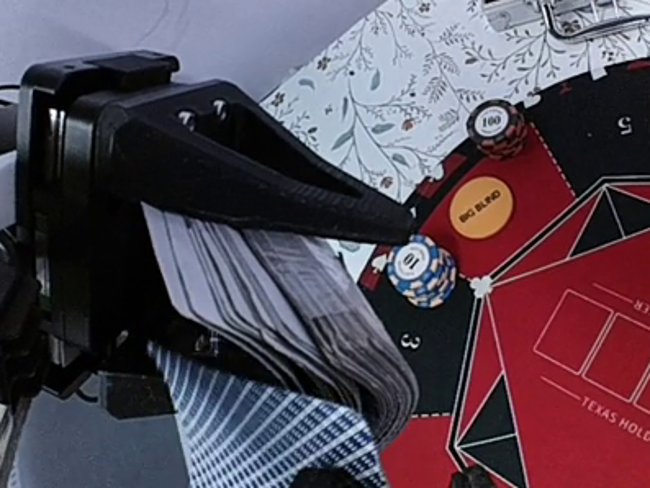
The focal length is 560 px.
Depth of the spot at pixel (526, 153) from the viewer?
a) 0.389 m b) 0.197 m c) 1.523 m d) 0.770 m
a) 0.389 m
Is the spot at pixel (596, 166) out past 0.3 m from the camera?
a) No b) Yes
b) Yes
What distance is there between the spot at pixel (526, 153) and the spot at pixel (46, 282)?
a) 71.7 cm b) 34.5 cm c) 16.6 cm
b) 34.5 cm
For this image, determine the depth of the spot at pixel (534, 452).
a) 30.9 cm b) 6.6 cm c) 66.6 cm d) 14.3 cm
a) 30.9 cm
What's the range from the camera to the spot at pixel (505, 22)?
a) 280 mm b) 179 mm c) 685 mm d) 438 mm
d) 438 mm
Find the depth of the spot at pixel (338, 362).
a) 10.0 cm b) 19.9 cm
a) 10.0 cm
